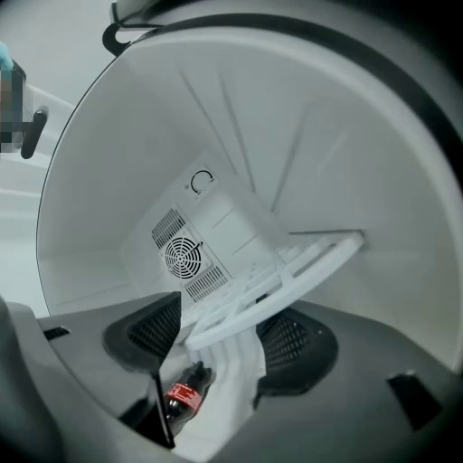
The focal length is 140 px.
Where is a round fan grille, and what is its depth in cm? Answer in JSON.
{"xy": [182, 253], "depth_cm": 25.1}
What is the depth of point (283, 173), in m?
0.077
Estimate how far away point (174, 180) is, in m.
0.257
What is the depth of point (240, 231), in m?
0.221
